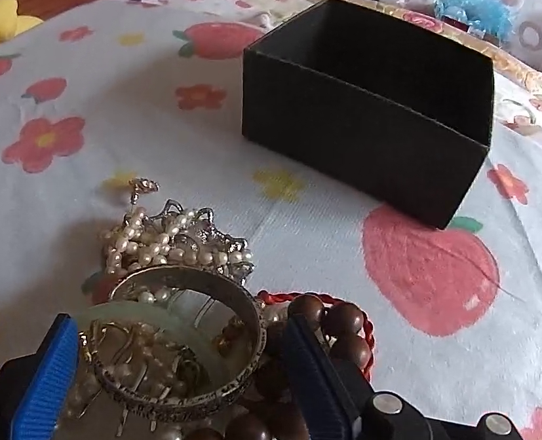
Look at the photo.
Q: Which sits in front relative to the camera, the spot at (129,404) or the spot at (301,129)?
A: The spot at (129,404).
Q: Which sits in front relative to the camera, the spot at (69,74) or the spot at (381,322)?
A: The spot at (381,322).
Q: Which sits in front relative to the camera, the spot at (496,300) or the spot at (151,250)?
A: The spot at (151,250).
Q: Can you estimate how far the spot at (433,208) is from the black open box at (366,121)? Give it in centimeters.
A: Around 5.5 centimetres.
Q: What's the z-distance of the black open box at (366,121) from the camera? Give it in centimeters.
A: Around 18.3 centimetres.
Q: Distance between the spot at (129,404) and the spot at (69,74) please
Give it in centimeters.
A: Around 26.2 centimetres.
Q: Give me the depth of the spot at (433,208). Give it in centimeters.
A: Around 19.4 centimetres.
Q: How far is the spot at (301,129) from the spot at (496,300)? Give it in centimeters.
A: Around 13.4 centimetres.
